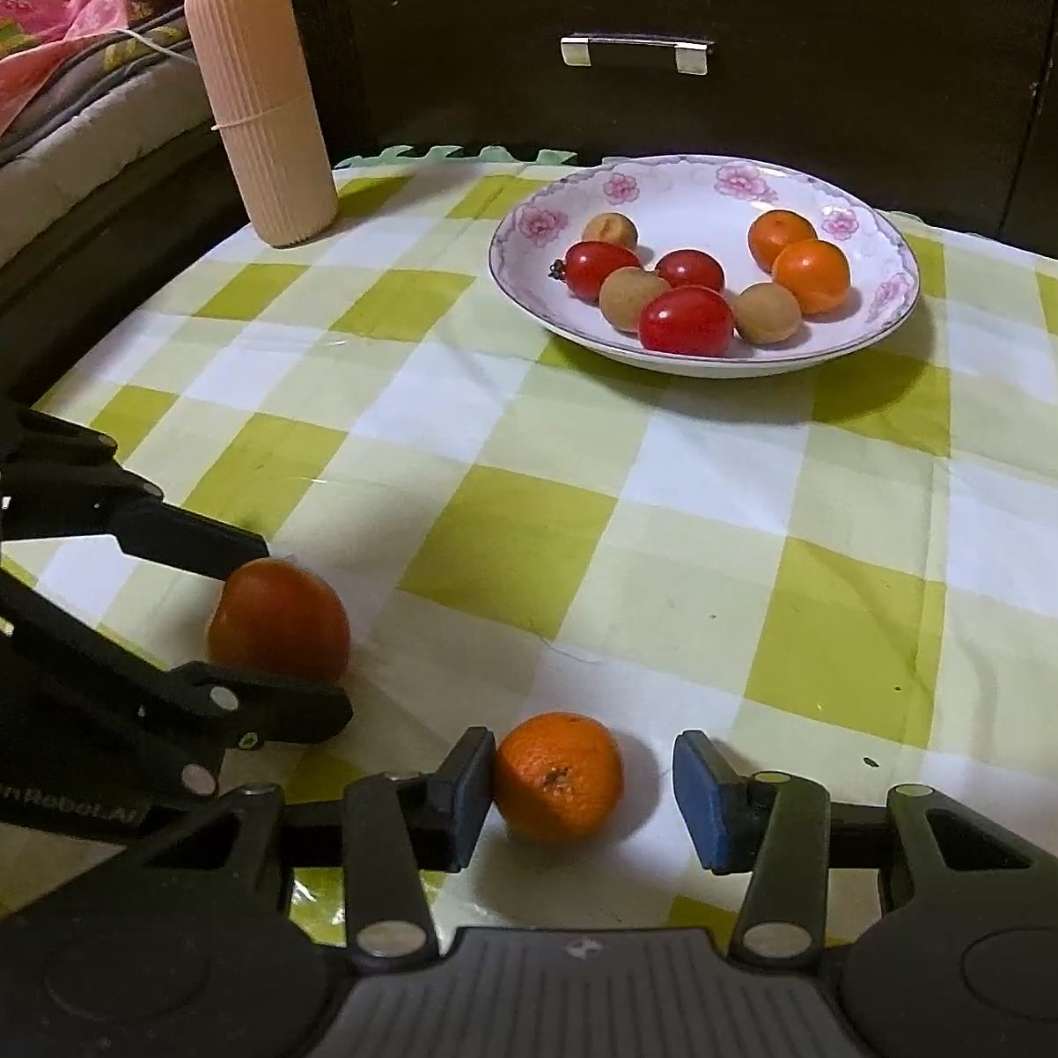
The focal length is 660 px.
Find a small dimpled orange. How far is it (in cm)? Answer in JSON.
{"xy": [558, 776], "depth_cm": 13.1}
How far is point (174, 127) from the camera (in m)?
0.30
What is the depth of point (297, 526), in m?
0.22
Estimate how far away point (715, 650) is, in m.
0.19
